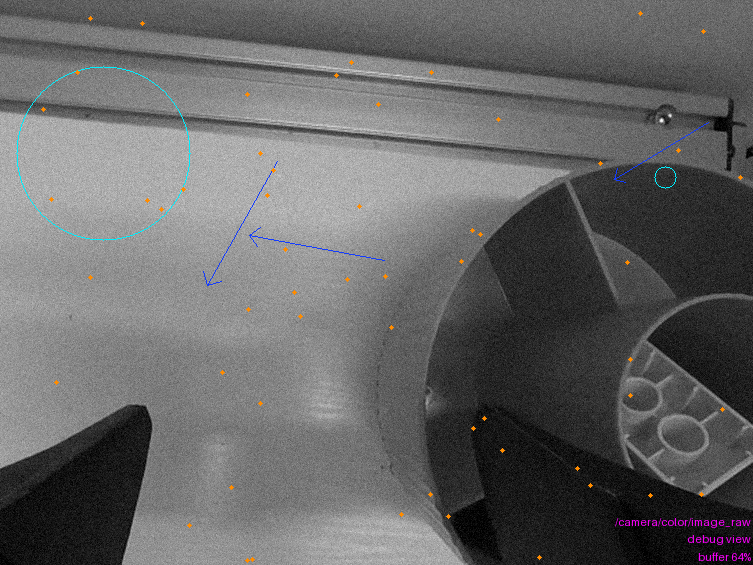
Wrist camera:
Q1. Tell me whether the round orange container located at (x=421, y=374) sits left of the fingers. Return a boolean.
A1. false

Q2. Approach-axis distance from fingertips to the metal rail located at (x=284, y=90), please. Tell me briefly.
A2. 186 mm forward.

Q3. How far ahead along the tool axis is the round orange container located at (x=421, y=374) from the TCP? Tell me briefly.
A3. About 11 mm along the axis.

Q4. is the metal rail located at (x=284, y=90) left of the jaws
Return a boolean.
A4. true

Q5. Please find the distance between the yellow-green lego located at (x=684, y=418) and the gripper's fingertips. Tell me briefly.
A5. 110 mm in a straight line.

